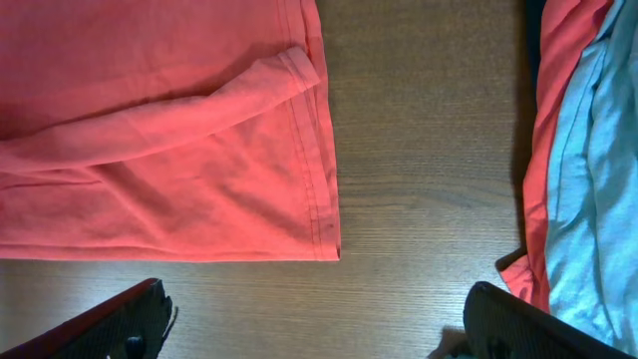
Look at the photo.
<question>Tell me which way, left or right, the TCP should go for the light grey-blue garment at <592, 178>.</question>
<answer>Right.</answer>
